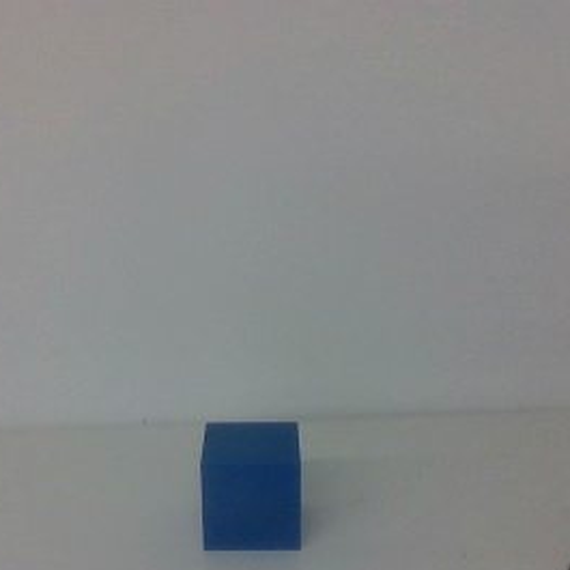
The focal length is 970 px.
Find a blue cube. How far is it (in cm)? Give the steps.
Position in the image: (252, 485)
Endpoints: (251, 422), (251, 549)
Span in the image = 549 - 422 = 127 px
Actual span ≈ 7.0 cm
Depth = focal length * actual span / span in the image = 970 * 7.0 / 127 = 53.5 cm
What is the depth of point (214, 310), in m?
0.62
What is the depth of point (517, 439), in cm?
61.9
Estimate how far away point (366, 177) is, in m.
0.59
